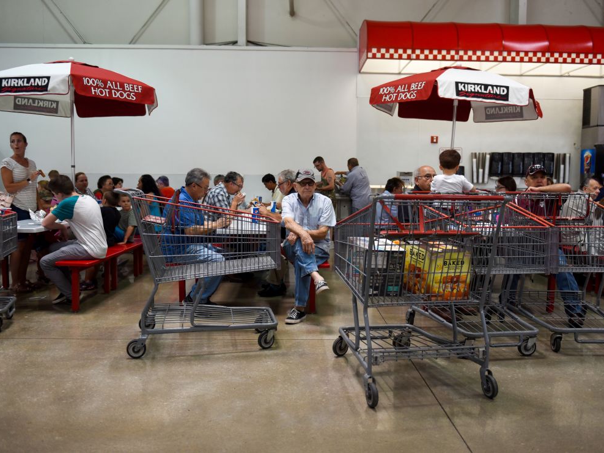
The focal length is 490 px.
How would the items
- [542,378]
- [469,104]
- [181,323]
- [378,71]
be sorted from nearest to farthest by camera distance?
[542,378]
[181,323]
[469,104]
[378,71]

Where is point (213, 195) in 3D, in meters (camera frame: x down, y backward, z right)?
(-0.36, -5.81, -1.04)

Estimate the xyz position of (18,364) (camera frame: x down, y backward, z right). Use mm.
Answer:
(1008, -3595, -2077)

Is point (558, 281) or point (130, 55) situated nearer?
point (558, 281)

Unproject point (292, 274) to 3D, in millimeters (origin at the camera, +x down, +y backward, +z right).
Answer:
(678, -7015, -135)

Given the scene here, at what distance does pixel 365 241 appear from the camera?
328 centimetres

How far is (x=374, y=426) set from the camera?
279cm

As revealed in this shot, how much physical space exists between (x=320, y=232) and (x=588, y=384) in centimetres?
244

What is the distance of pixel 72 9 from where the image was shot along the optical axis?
1094 centimetres

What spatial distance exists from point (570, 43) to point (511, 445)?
8.94 metres

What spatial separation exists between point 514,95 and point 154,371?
16.5 feet

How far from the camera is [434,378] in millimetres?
3455

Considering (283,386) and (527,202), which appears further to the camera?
(527,202)

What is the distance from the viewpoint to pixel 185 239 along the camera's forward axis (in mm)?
4010

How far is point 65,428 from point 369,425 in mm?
1693

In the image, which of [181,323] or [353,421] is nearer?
[353,421]

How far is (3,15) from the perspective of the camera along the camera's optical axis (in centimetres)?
1090

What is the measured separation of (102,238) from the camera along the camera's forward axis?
16.5 ft

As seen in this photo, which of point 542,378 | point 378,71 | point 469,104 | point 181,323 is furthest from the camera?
point 378,71

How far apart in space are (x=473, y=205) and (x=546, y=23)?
10.2m

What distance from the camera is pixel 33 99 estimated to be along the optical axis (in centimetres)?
715

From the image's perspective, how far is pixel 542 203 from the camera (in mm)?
4471

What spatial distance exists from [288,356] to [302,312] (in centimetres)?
92
